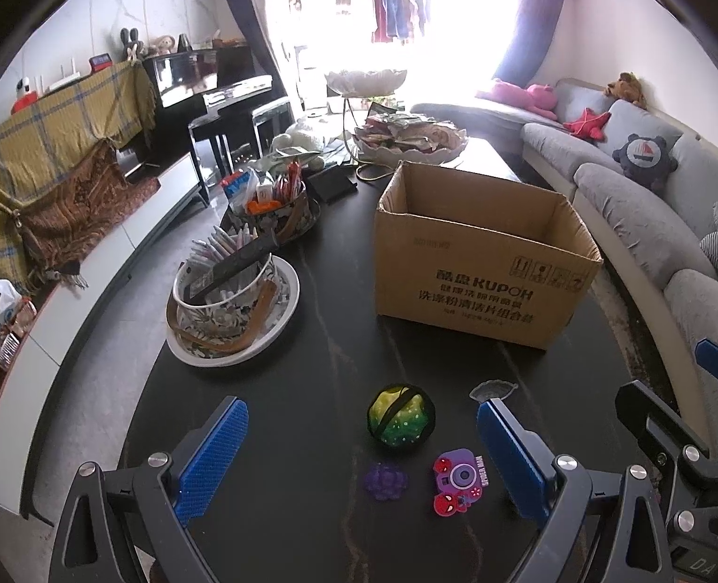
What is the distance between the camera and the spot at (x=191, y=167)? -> 1403 millimetres
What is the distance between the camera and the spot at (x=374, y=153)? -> 586 millimetres
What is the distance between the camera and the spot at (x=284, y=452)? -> 254 millimetres
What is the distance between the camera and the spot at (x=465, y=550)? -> 168 millimetres
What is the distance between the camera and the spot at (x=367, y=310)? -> 382 millimetres
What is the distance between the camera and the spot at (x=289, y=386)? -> 309 millimetres
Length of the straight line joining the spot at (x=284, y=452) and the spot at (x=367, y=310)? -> 206 millimetres
